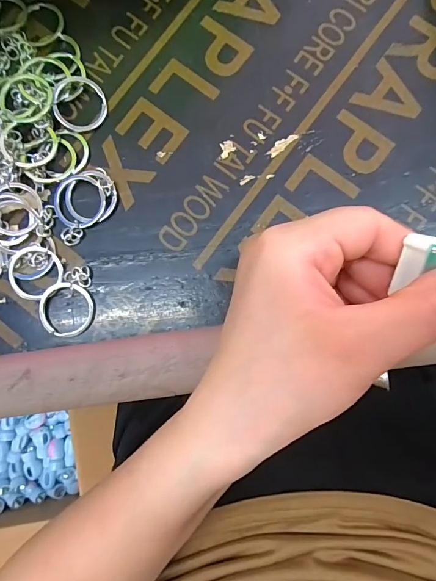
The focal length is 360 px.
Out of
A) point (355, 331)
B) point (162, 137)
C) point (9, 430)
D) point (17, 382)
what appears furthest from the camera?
point (9, 430)

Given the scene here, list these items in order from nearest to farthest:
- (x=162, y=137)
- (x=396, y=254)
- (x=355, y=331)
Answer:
(x=355, y=331)
(x=396, y=254)
(x=162, y=137)

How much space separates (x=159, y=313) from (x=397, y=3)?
0.742 feet

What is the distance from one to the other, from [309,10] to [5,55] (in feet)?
0.59

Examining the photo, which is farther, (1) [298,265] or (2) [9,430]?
(2) [9,430]

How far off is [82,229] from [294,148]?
0.423 ft

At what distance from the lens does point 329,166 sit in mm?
206

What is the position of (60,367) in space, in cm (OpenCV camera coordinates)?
(-8.2, 4.0, 19.1)

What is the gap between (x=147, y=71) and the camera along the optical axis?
0.703 ft

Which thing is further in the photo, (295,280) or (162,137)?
(162,137)

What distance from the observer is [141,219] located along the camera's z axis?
0.682 ft

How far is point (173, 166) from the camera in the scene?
20.9 cm

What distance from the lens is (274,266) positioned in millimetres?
134

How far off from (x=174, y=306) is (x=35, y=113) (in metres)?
0.14

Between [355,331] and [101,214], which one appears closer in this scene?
[355,331]

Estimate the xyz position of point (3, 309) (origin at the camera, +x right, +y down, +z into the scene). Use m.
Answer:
(-0.121, 0.010, 0.205)

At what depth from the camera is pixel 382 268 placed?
0.504 feet

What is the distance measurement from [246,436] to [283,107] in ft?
0.58

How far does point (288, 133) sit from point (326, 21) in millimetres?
71

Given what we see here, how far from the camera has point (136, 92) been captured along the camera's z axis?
21.4 centimetres

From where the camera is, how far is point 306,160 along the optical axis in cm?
20.7

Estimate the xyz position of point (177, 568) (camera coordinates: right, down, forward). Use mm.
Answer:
(-27, 182, 239)

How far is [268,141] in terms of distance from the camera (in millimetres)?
209
